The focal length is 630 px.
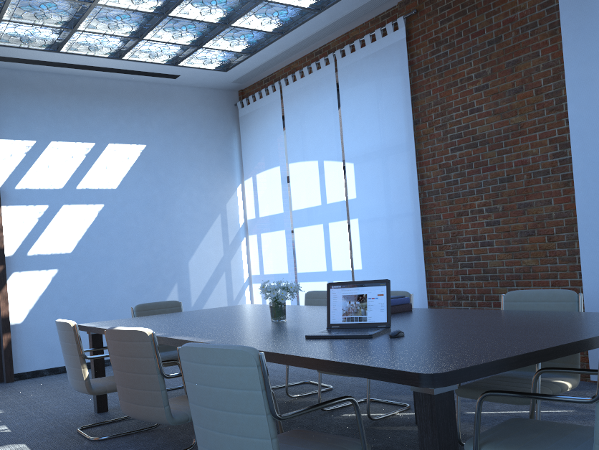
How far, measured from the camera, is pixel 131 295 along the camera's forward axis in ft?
29.3

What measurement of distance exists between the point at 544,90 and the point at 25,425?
541 centimetres

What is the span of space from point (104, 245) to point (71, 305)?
3.07 feet

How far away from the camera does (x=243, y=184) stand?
10.1 meters

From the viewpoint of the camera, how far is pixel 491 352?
2.49 m

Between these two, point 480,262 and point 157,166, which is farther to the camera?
point 157,166

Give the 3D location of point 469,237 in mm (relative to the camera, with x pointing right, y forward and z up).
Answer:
(1721, 6417, -132)

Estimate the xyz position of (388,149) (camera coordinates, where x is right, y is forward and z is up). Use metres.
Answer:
(1.01, 7.26, 0.85)

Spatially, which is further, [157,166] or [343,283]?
[157,166]

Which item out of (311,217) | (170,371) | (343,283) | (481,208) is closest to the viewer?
(343,283)

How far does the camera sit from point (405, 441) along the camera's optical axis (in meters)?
4.10

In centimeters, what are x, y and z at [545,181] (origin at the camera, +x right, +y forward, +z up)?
(220, 569, 39)

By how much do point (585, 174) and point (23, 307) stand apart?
6727mm

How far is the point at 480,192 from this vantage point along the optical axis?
20.6 ft

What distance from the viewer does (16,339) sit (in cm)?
804

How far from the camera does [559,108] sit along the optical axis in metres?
5.56

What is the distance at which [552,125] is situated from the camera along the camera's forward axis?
5.62 meters

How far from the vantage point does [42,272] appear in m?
8.30

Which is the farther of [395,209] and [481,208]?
[395,209]

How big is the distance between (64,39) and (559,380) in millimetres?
6474

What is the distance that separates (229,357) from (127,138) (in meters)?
7.24

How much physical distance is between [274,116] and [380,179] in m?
2.47

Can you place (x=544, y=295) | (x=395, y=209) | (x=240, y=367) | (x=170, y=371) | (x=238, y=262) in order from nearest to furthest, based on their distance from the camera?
(x=240, y=367) → (x=544, y=295) → (x=395, y=209) → (x=170, y=371) → (x=238, y=262)
